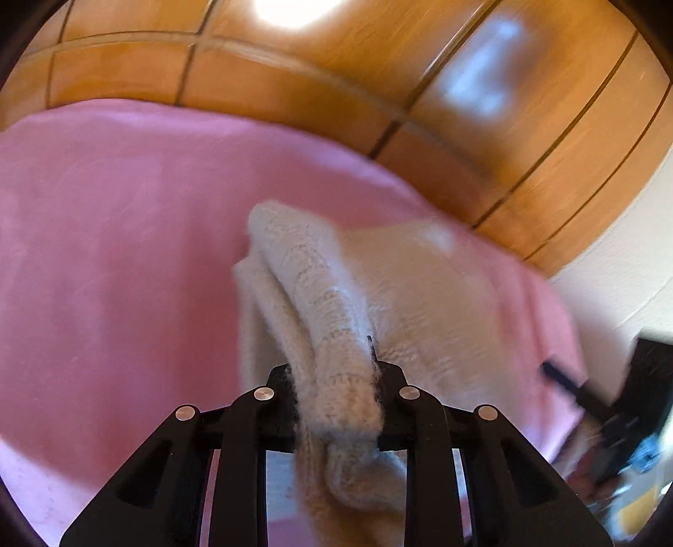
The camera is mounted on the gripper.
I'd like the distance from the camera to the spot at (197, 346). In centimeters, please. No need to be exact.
18 cm
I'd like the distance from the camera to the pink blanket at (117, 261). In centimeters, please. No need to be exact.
17 cm
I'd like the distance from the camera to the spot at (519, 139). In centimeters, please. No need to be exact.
41 cm
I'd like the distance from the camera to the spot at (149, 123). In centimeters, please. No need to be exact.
27 cm
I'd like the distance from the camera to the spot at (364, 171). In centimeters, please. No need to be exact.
47 cm
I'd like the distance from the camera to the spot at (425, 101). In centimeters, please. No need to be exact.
38 cm
